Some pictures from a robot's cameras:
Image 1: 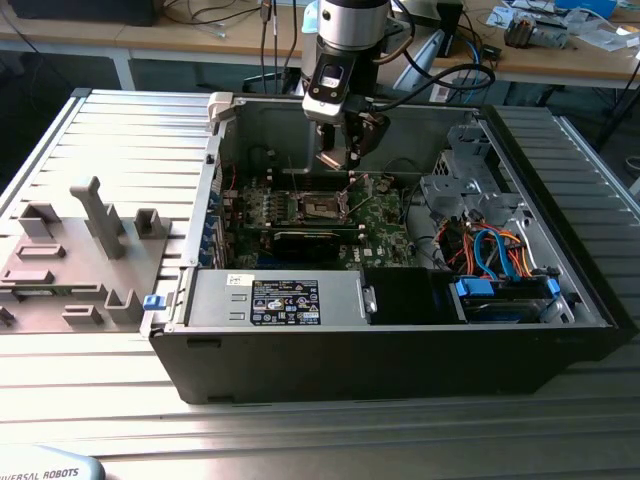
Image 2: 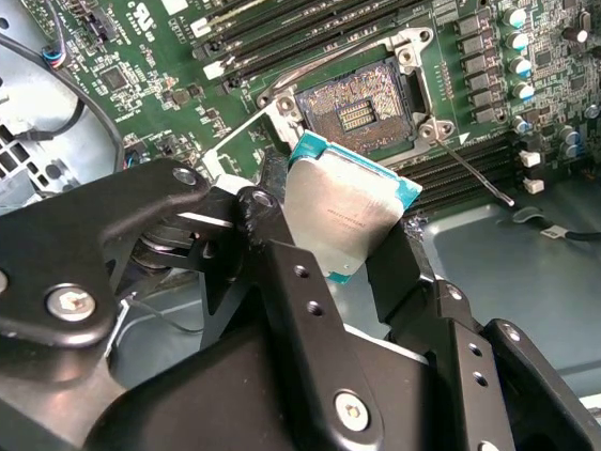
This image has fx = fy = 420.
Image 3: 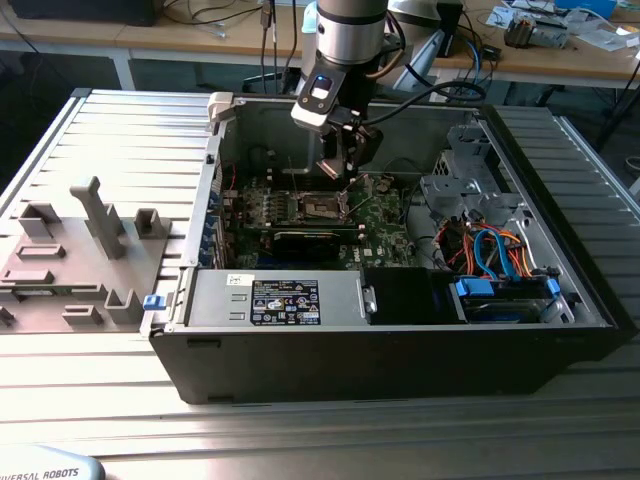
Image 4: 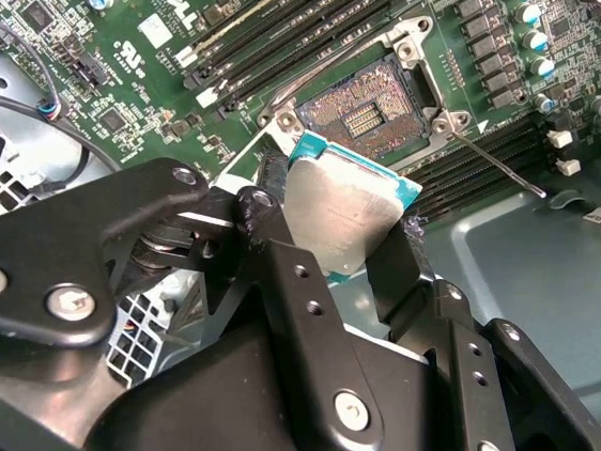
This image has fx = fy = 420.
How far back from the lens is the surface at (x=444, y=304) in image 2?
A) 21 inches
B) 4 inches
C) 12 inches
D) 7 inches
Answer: B
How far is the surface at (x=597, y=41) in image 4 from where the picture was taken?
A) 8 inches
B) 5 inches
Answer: A
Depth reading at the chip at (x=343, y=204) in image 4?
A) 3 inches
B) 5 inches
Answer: B
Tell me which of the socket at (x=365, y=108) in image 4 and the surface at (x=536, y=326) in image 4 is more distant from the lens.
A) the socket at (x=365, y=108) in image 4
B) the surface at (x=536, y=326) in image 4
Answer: A
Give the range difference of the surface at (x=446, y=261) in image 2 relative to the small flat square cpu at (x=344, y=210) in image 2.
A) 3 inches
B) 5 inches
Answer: B
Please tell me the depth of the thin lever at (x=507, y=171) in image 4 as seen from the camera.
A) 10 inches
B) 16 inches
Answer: A
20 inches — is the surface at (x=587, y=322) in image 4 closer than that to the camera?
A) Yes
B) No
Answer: A
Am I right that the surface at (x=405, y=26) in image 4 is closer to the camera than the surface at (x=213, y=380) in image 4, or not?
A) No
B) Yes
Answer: A
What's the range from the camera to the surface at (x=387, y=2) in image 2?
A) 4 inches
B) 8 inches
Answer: B
